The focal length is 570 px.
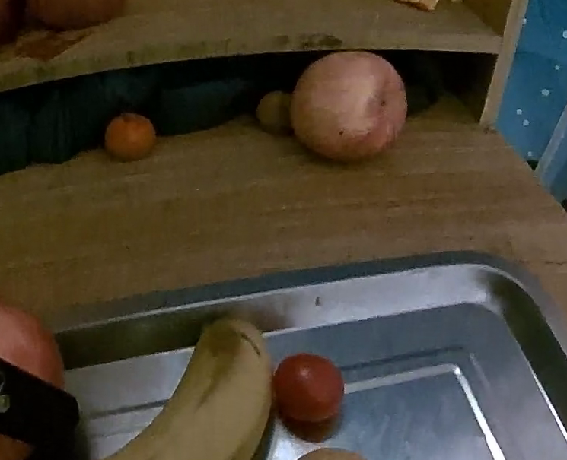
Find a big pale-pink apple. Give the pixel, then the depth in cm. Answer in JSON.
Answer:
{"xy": [348, 106], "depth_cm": 28.8}

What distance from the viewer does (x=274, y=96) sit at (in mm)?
340

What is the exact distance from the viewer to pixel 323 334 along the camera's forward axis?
0.760ft

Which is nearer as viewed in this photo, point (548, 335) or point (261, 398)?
point (261, 398)

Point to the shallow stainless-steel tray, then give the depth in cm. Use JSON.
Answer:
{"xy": [543, 318], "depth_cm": 22.3}

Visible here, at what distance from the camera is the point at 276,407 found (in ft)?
0.674

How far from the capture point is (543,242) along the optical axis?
282mm

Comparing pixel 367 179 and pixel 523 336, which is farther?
pixel 367 179

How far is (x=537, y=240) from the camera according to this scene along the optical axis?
283 mm

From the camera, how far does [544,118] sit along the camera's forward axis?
47.3 centimetres

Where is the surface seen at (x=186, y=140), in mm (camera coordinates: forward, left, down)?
(345, 59, -56)

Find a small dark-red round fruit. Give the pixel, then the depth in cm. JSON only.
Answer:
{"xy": [308, 388], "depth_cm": 19.2}

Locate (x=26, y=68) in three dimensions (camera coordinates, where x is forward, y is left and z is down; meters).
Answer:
(0.292, 0.144, -0.097)

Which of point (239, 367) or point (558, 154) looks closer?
point (239, 367)

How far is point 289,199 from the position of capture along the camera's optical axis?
0.301 m

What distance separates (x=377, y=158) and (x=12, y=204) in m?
0.213

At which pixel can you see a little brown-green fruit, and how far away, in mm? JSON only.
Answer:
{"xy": [274, 109], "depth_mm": 339}

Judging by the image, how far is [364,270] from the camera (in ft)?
0.791

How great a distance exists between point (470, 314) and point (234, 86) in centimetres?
19.8

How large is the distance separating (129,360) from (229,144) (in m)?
0.161

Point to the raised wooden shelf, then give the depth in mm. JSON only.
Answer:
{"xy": [246, 22], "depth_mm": 325}

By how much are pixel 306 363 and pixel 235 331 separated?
0.029 metres

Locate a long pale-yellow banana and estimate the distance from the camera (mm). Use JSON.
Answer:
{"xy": [200, 433], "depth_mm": 167}
